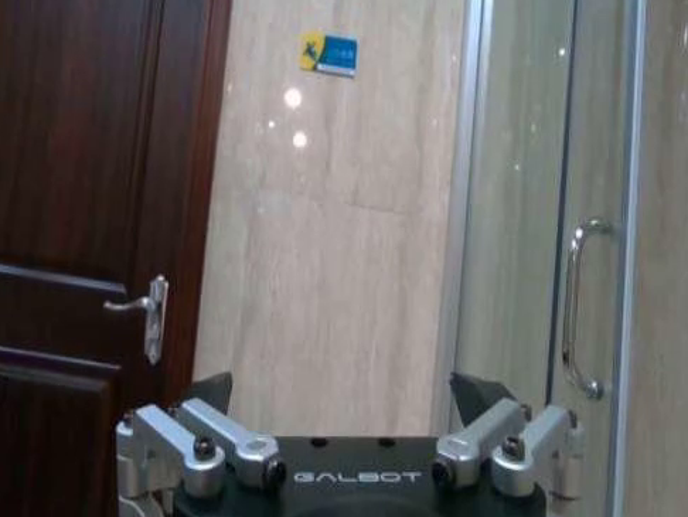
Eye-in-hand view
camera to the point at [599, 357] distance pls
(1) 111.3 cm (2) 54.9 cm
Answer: 2
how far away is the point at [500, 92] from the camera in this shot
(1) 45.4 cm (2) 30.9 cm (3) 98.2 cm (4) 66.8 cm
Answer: 3
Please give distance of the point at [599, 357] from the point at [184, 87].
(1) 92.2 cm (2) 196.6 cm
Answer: 1
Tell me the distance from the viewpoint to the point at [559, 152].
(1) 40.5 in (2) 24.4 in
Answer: 2
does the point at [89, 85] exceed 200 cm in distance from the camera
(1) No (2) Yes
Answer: 1
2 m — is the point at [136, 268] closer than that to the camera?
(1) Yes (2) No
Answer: 1
